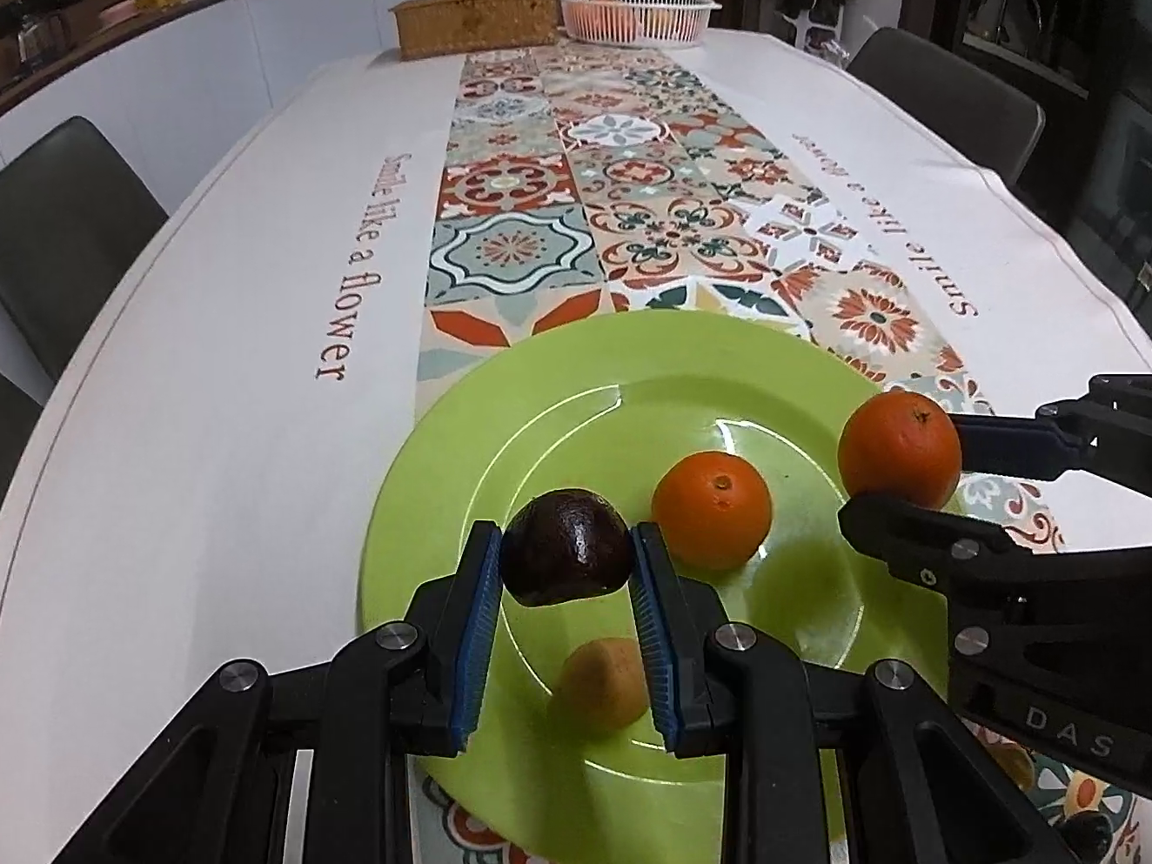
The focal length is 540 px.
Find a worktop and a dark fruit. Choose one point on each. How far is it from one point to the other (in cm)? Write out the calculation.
Worktop: pixel (222, 350), depth ≈ 26.7 cm
Dark fruit: pixel (565, 548), depth ≈ 10.7 cm
Difference in the image plane ≈ 21.0 cm
Depth difference = 26.7 − 10.7 = 16.0 cm
Straight-line distance = √(difference in the image plane² + depth difference²) = √(21.0² + 16.0²) = 26.4 cm
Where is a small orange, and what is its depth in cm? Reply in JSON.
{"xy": [712, 508], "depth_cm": 15.4}
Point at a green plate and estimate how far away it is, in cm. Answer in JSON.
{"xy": [483, 418], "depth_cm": 20.2}
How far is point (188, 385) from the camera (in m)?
0.25
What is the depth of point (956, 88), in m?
0.46
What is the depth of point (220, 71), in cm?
106.0
